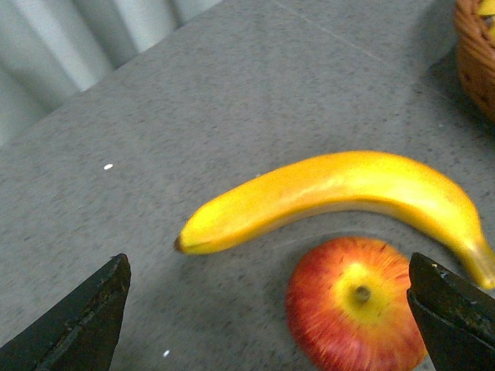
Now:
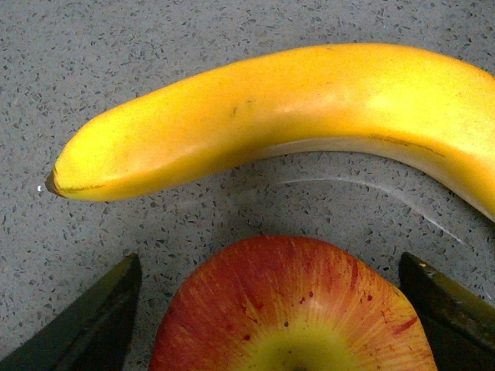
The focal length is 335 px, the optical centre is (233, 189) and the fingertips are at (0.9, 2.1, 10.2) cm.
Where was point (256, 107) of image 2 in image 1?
[292, 190]
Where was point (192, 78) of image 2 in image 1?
[255, 179]
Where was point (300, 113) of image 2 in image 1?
[316, 191]
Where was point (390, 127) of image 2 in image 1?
[366, 194]
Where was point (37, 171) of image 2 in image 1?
[158, 242]
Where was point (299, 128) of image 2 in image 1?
[316, 199]
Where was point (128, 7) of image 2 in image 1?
[202, 139]
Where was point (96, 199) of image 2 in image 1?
[204, 252]
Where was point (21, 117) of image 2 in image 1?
[143, 211]
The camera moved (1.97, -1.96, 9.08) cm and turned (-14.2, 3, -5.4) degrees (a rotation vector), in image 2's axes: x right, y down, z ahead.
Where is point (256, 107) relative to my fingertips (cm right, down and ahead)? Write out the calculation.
Match in image 1: (292, 190)
Lens distortion: small
Corrected for the turn = (292, 190) rotated by (14.2, -3, 5.4) degrees = (279, 111)
Parallax in x = 279 - 256 = 23 px
Pixels from centre = 279 - 233 = 46 px
Depth = (focal length * move right - pixels from centre * move ahead) / parallax = (335 * 1.97 - 46 * 9.08) / 23 = (659.95 - 417.68) / 23 = 242.27 / 23 = 10.5 cm
Right of the camera = (x - centre x) * depth / focal length = (256 - 233) * 10.5 / 335 = 0.7 cm
Down from the camera = (y - centre y) * depth / focal length = (107 - 189) * 10.5 / 335 = -2.6 cm
Offset = (right, down, depth) - fingertips = (0.7, -2.6, 10.5) - (0.9, 2.1, 10.2) = (-0.2, -4.7, 0.3) cm
Would closing now pinch that exact spot? no
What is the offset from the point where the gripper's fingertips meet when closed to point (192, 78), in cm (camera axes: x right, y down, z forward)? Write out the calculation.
Match in image 1: (255, 179)
Lens distortion: small
Corrected for the turn = (255, 179) rotated by (14.2, -3, 5.4) degrees = (243, 95)
Parallax in x = 243 - 192 = 51 px
Pixels from centre = 243 - 233 = 10 px
Depth = (focal length * move right - pixels from centre * move ahead) / parallax = (335 * 1.97 - 10 * 9.08) / 51 = (659.95 - 90.8) / 51 = 569.15 / 51 = 11.2 cm
Right of the camera = (x - centre x) * depth / focal length = (192 - 233) * 11.2 / 335 = -1.4 cm
Down from the camera = (y - centre y) * depth / focal length = (78 - 189) * 11.2 / 335 = -3.7 cm
Offset = (right, down, depth) - fingertips = (-1.4, -3.7, 11.2) - (0.9, 2.1, 10.2) = (-2.3, -5.8, 1.0) cm
Would closing now pinch that exact spot? no
